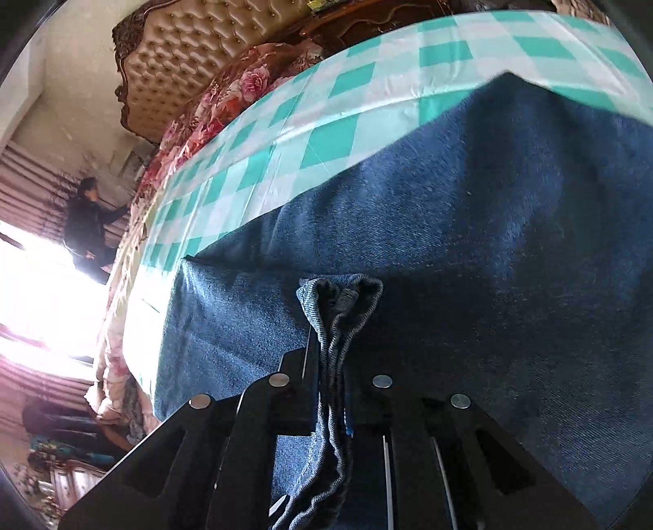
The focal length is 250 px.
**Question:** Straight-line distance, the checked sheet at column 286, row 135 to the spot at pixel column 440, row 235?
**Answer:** 24.3 cm

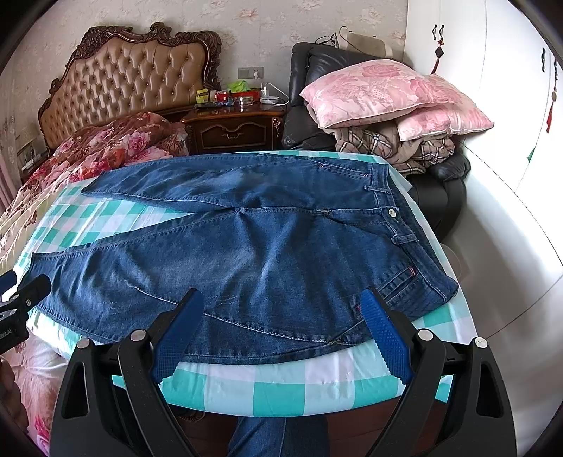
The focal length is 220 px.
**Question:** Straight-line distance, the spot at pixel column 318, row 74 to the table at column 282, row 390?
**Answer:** 132.8 cm

